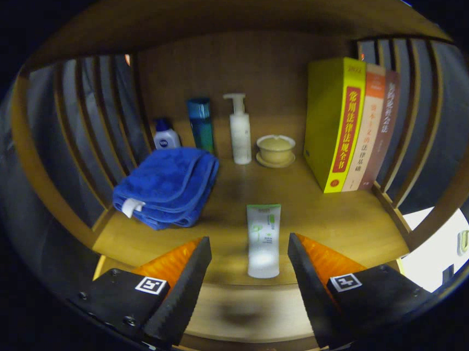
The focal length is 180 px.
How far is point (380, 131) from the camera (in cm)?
24.3
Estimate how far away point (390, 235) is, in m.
0.209
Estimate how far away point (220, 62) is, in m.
0.341
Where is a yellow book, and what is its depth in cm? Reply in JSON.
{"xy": [335, 122], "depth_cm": 25.2}
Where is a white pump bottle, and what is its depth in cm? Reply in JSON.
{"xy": [239, 129], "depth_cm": 40.8}
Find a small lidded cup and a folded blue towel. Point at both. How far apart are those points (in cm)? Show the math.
Small lidded cup: at (275, 150), depth ≈ 38.4 cm
Folded blue towel: at (168, 185), depth ≈ 27.1 cm
Offset across the image ≈ 20.4 cm
Depth offset = 38.4 − 27.1 = 11.3 cm
Distance = √(offset across the image² + depth offset²) = √(20.4² + 11.3²) = 23.3 cm
